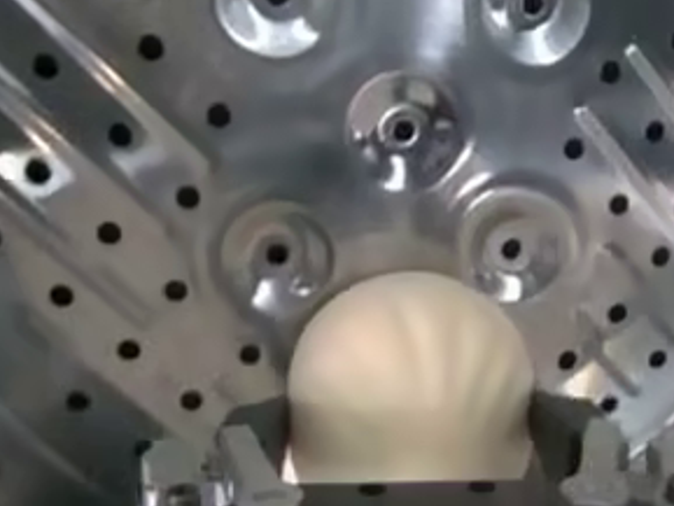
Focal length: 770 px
The distance between the lens and the surface at (x=668, y=413) is twenty-six centimetres.
The z-distance from the camera to the surface at (x=276, y=425) is twenty-one centimetres.
Between the surface at (x=453, y=388) and the surface at (x=605, y=399), the greater distance from the camera belongs to the surface at (x=605, y=399).
The surface at (x=138, y=31) appears at a camera distance of twenty centimetres.
